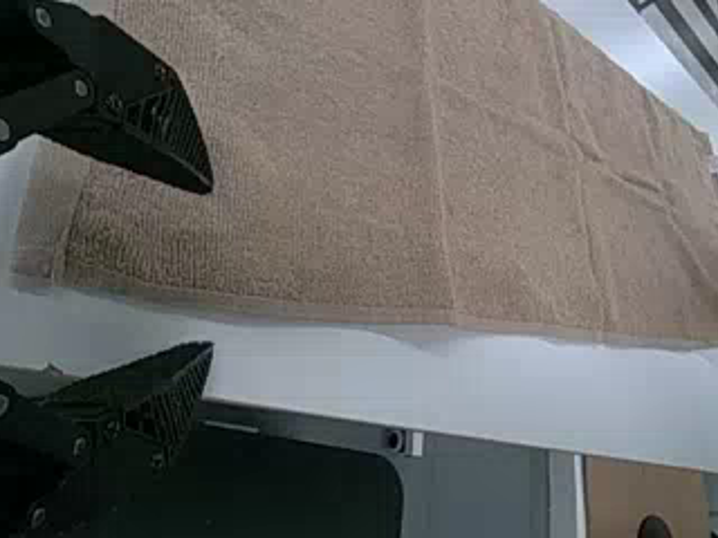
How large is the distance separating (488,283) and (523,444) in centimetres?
10.4

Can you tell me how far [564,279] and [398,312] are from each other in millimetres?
175

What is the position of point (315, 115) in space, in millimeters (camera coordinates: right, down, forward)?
(-23, -82, 261)

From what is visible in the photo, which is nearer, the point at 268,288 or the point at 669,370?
the point at 268,288

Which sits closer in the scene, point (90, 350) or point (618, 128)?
point (90, 350)

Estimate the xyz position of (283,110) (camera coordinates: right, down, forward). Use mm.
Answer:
(-38, -81, 250)

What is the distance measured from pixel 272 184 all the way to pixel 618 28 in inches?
22.72

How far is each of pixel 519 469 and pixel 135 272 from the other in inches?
58.67

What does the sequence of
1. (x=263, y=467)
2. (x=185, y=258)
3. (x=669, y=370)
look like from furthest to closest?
(x=263, y=467)
(x=669, y=370)
(x=185, y=258)

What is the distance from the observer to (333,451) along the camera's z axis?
68.2 centimetres

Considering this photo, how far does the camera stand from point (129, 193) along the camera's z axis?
0.640ft

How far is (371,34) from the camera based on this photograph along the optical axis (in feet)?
1.000

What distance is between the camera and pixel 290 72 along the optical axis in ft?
0.847

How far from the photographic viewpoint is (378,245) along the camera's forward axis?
10.36 inches

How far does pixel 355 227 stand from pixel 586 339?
8.91 inches

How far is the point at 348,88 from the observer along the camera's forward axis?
11.07 inches

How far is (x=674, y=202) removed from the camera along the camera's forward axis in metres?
0.549

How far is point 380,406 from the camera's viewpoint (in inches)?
9.52

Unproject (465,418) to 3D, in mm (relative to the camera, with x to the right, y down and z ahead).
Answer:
(61, 85, 274)

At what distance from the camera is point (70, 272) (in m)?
0.177

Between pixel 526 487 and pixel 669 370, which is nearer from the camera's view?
pixel 669 370

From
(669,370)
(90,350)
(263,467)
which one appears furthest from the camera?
(263,467)

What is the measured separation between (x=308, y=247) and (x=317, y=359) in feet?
0.176
